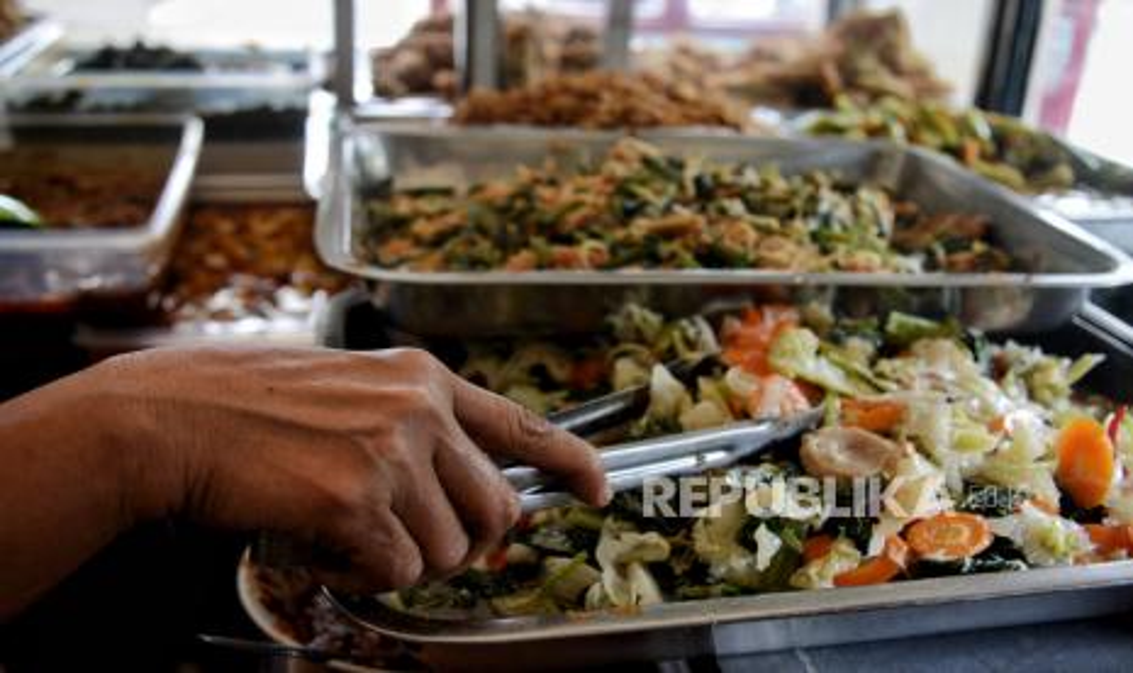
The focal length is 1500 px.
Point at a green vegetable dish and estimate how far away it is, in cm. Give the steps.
Position in the image: (671, 223)
Endpoints: (369, 218), (988, 227)
Size in the image = sqrt((988 - 369)^2 + (227 - 218)^2) = 619 px
True size ≈ 31.2 cm
Depth = focal length * true size / size in the image = 1500 * 31.2 / 619 = 75.6 cm
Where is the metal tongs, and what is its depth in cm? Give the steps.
Position in the image: (654, 449)
Endpoints: (503, 471), (822, 415)
Size in the image = sqrt((822 - 503)^2 + (471 - 415)^2) = 324 px
True size ≈ 12.0 cm
Depth = focal length * true size / size in the image = 1500 * 12.0 / 324 = 55.6 cm
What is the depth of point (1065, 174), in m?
0.88
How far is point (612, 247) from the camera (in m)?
0.72
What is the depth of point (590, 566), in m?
0.55
